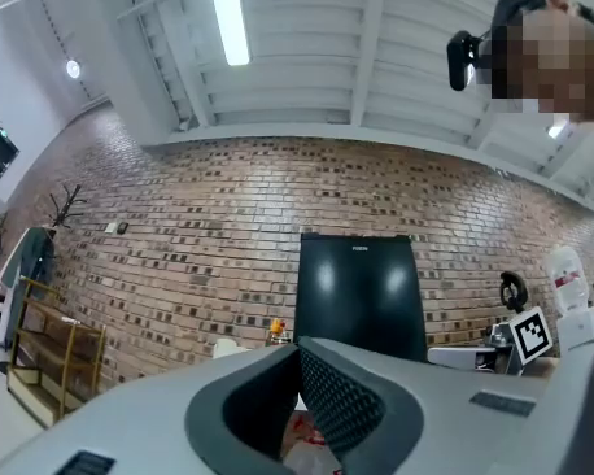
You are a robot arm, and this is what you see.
Question: From the camera, how far is the surface at (365, 205)?
Answer: 1.26 m

Question: Please report how much more distance separates the camera from the surface at (239, 134) than from the surface at (297, 175).
Answer: 0.30 m

Question: Let me know the depth of the surface at (267, 257).
Answer: 1.09 m

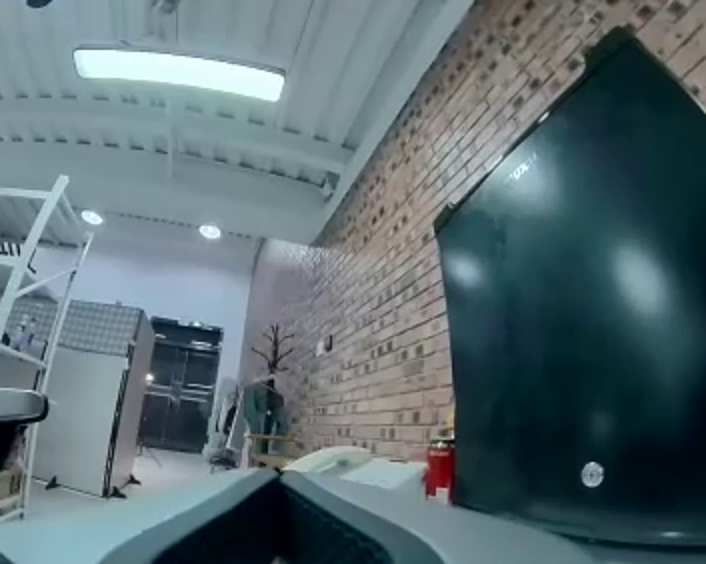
Question: From the camera, how far is the surface at (93, 273)?
Answer: 4.17 m

Question: Let me know the depth of the surface at (353, 325).
Answer: 1.64 m

